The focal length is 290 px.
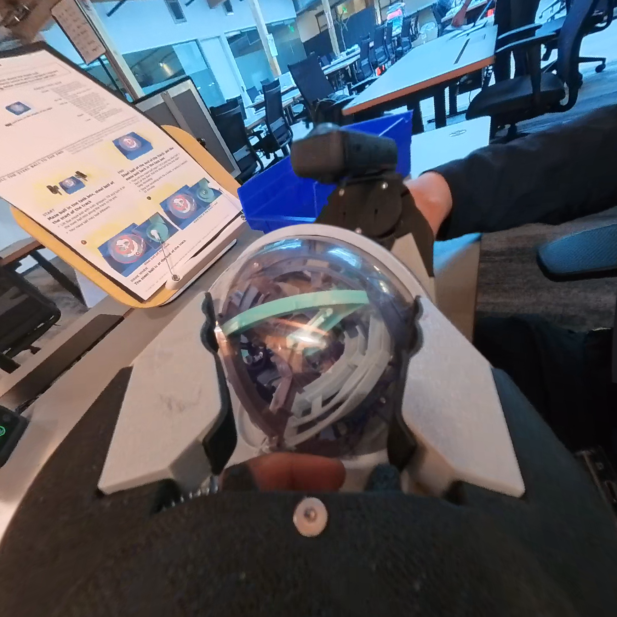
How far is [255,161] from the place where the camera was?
122.34 inches

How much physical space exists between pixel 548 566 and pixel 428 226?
8.68 inches

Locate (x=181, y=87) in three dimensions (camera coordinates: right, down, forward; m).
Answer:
(-0.395, -0.689, 0.930)

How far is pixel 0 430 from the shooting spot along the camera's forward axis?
0.367 meters

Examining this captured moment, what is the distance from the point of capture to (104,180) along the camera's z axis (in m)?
0.470

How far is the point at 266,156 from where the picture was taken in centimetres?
420.6

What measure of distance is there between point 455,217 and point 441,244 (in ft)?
0.233

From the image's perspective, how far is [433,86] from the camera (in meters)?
1.516

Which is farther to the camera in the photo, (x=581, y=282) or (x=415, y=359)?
(x=581, y=282)

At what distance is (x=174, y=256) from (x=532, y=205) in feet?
1.650

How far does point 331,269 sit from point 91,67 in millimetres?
7182

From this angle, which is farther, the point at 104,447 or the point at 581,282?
the point at 581,282

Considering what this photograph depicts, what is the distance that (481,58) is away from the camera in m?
1.364

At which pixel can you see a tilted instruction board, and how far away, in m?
[84, 184], 0.453 m

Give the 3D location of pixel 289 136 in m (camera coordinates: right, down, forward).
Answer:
(-0.262, -2.385, 4.068)

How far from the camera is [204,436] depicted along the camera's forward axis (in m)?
0.067

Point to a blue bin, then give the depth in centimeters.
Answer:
(286, 195), 61.9 centimeters

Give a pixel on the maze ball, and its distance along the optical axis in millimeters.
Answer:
[310,349], 129 millimeters

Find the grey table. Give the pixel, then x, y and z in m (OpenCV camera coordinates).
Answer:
(66, 394), at (-0.359, 0.129, 0.427)

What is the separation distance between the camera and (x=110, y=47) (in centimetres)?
471.3
